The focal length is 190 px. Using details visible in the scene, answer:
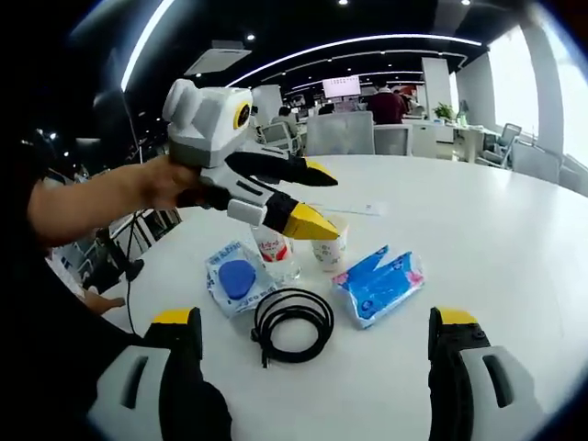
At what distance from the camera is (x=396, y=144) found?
48.82 inches

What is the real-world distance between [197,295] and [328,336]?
0.978ft

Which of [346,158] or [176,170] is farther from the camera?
[346,158]

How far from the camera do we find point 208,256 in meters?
0.474

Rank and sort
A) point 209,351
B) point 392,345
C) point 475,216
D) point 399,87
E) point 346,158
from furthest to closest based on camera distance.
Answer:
1. point 399,87
2. point 346,158
3. point 475,216
4. point 209,351
5. point 392,345

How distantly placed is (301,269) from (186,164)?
0.954 feet

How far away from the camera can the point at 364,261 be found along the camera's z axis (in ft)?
1.096

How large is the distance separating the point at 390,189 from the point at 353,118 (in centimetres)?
74.7

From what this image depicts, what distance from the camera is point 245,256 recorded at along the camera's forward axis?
0.426 metres

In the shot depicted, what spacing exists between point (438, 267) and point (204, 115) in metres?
0.415

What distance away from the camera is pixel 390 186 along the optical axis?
62.6 centimetres

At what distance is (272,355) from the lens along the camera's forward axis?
0.747 feet

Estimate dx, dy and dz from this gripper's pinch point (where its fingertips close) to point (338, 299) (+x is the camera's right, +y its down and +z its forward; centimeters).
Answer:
(3.5, 7.0, 17.6)

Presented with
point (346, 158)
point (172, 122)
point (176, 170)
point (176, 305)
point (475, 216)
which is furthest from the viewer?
point (346, 158)

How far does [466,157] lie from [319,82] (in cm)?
486.9

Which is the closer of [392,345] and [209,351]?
[392,345]

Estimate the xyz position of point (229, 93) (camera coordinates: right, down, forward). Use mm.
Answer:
(-66, -106, 122)

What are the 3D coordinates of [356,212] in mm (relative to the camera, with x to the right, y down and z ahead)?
(127, -31, 523)

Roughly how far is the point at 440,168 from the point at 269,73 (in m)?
5.762

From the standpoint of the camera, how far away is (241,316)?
0.304 meters

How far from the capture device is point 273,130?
3103 millimetres

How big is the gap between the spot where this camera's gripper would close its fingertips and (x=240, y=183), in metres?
0.124

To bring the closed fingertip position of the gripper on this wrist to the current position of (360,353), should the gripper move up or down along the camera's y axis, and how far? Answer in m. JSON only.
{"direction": "down", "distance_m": 0.122}

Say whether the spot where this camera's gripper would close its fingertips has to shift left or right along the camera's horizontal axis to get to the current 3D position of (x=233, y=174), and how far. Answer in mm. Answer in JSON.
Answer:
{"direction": "left", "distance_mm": 82}

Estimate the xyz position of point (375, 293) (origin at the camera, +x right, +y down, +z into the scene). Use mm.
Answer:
(97, 104, 268)

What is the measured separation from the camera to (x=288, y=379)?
20.1cm

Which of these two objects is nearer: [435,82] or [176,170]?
[176,170]
